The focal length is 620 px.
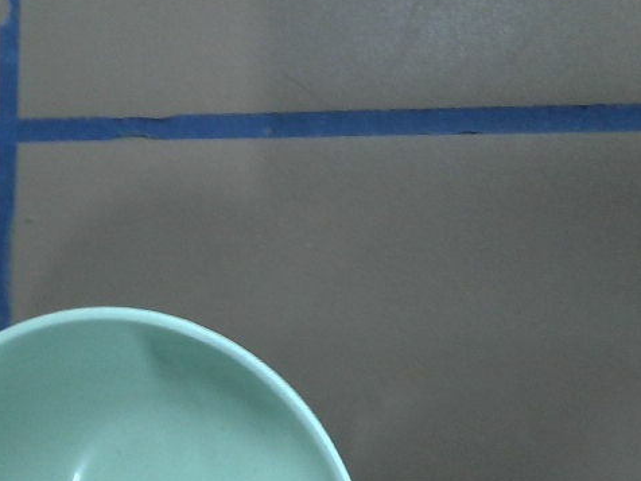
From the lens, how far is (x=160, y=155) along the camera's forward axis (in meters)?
0.251

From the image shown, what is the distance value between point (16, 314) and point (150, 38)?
5.00 inches

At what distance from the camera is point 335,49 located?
0.796 feet

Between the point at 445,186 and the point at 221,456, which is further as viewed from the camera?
the point at 445,186

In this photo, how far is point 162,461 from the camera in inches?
7.99

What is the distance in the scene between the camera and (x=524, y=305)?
0.229 m

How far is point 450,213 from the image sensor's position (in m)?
0.234

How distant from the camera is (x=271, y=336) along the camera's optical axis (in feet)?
0.795

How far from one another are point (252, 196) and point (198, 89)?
49 mm

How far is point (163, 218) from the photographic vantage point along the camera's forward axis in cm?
25.0

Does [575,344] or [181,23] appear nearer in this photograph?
[575,344]

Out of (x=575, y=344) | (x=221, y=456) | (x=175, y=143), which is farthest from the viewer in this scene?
(x=175, y=143)

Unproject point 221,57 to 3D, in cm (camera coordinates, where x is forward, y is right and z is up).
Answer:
(24.9, -4.0, 7.3)

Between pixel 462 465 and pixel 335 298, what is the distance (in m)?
0.077

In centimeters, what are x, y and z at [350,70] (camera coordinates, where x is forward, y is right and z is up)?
(24.1, 1.2, 6.6)

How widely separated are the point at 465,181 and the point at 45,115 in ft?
0.570

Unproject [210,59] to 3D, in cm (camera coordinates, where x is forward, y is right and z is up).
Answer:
(25.0, -4.4, 7.2)

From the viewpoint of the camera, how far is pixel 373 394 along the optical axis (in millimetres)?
236

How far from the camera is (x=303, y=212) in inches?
9.54

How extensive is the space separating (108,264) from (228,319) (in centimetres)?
5.5

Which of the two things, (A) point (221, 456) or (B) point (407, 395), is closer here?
(A) point (221, 456)

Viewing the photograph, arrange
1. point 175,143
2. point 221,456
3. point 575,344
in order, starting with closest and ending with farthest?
point 221,456
point 575,344
point 175,143

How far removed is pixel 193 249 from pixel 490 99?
0.128m
